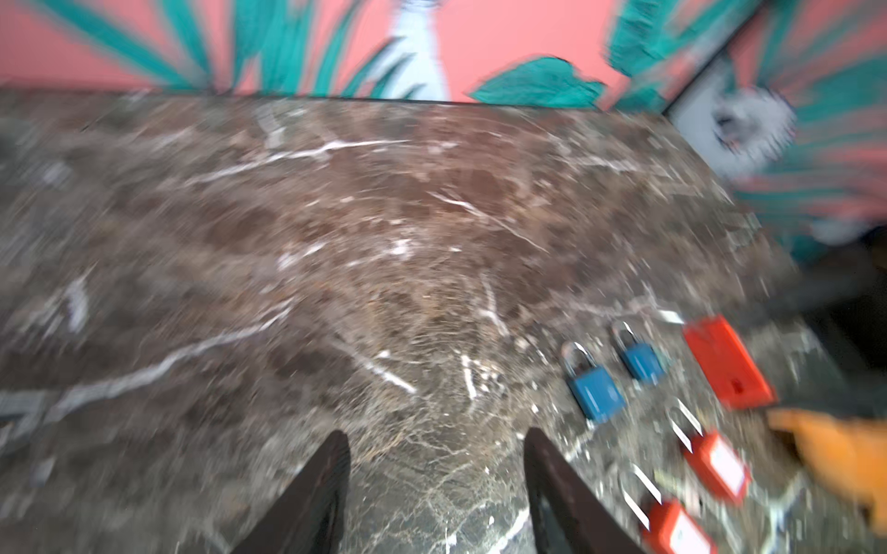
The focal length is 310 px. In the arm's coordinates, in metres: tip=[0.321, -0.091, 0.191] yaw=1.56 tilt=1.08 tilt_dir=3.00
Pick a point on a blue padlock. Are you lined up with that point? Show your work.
Blue padlock: at (592, 385)
Going straight down, the gripper lands at: (374, 476)
Gap right in the image ≈ 0.206 m
Gap up in the image ≈ 0.070 m
Image right, in the arm's axes = (cos(yaw), sin(yaw)) = (cos(1.56), sin(1.56)) = (0.011, 1.000)
Image up, in the arm's axes = (-sin(yaw), cos(yaw)) = (-1.000, 0.011)
Move = gap right × image right + gap up × image up = 0.206 × (0.011, 1.000) + 0.070 × (-1.000, 0.011) = (-0.068, 0.207) m
New position = tip + move = (0.321, -0.091) + (-0.068, 0.207) = (0.253, 0.116) m
Distance to move = √((-0.068)² + 0.207²) = 0.218 m
Lined up (within 0.02 m)? 0.218 ≥ 0.02, so no
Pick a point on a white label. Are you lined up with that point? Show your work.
White label: at (728, 466)
Going straight down, the gripper lands at: (374, 476)
Gap right in the image ≈ 0.336 m
Gap up in the image ≈ 0.007 m
Image right, in the arm's axes = (cos(yaw), sin(yaw)) = (cos(1.56), sin(1.56)) = (0.011, 1.000)
Image up, in the arm's axes = (-sin(yaw), cos(yaw)) = (-1.000, 0.011)
Move = gap right × image right + gap up × image up = 0.336 × (0.011, 1.000) + 0.007 × (-1.000, 0.011) = (-0.003, 0.336) m
New position = tip + move = (0.321, -0.091) + (-0.003, 0.336) = (0.318, 0.245) m
Distance to move = √((-0.003)² + 0.336²) = 0.336 m
Lined up (within 0.02 m)? 0.336 ≥ 0.02, so no
